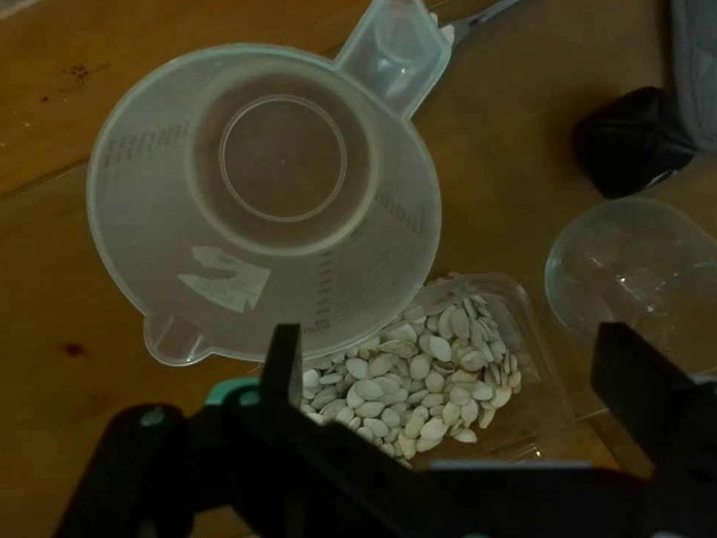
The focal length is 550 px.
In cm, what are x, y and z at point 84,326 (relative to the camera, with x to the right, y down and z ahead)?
(-18.1, 3.8, 35.8)

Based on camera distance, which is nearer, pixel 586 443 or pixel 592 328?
pixel 592 328

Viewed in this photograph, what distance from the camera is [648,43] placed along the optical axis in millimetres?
319

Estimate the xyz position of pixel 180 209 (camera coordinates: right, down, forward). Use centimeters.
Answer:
(-9.4, -3.1, 28.8)

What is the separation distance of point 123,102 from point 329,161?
0.148 m

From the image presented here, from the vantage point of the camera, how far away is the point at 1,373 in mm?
367

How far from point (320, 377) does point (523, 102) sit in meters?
0.209

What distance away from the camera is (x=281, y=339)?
0.469 feet

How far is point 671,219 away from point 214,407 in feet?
0.975

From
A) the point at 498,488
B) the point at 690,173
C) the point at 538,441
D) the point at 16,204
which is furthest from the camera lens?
the point at 538,441

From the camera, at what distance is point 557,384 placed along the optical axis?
14.93 inches

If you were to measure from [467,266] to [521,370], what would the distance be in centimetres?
7.9

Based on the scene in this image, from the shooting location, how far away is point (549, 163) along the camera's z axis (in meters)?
0.339

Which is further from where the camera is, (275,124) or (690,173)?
(690,173)

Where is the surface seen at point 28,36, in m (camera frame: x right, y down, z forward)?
(-0.176, -0.124, 0.289)

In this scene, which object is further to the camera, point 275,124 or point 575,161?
point 575,161

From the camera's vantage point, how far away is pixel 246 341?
0.244 metres

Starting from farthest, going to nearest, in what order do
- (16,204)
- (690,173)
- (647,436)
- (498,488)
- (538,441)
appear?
(538,441)
(690,173)
(16,204)
(647,436)
(498,488)

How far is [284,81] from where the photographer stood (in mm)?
298

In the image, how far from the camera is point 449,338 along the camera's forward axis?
34.5 centimetres

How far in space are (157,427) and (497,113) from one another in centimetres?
28.2

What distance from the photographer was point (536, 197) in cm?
34.7

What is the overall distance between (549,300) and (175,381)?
0.256m
